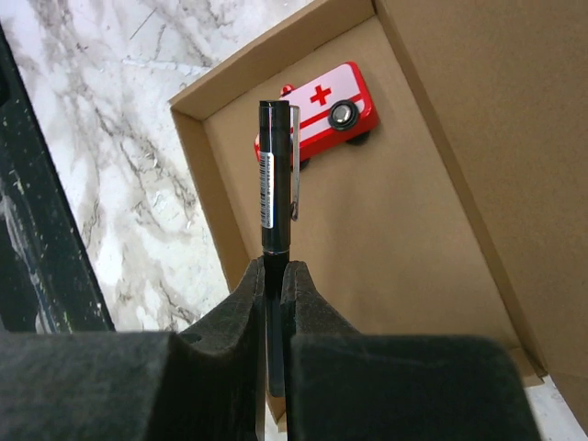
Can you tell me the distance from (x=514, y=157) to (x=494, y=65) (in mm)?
33

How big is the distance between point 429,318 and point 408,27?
0.466 feet

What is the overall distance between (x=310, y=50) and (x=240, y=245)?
0.411 feet

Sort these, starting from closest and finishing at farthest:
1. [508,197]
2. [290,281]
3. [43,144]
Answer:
[290,281], [508,197], [43,144]

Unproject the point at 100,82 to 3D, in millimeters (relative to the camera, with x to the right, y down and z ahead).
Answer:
(-156, -112, 287)

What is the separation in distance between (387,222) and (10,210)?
0.342 metres

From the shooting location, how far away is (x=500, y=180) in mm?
137

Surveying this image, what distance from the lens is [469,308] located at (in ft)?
0.599

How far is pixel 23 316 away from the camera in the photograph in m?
0.324

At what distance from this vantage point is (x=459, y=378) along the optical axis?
0.103ft

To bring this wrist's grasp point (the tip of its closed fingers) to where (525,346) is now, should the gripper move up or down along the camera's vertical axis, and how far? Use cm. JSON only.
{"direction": "down", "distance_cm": 3.9}

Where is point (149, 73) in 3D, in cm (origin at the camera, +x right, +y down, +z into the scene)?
(-10.9, -11.0, 26.7)

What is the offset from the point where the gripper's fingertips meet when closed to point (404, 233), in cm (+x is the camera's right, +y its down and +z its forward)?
(6.6, -1.2, 4.6)

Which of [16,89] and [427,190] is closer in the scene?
[427,190]

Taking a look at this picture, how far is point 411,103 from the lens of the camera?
0.193 metres

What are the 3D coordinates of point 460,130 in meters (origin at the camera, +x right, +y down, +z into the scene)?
(0.068, -0.038, 0.149)

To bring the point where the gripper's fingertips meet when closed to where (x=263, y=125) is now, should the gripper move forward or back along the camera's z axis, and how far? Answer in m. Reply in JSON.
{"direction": "back", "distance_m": 0.024}

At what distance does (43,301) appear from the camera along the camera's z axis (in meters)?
0.317

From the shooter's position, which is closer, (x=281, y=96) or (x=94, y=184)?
(x=281, y=96)

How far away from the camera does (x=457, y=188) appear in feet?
0.599

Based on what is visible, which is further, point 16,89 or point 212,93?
point 16,89

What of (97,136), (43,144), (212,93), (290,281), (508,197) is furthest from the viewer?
(43,144)

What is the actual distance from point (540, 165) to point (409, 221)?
0.079m

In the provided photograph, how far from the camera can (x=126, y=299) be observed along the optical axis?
279mm

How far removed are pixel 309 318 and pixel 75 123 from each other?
11.90 inches

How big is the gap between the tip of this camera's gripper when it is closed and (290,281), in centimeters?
3.5

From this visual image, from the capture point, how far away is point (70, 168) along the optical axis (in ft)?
0.992
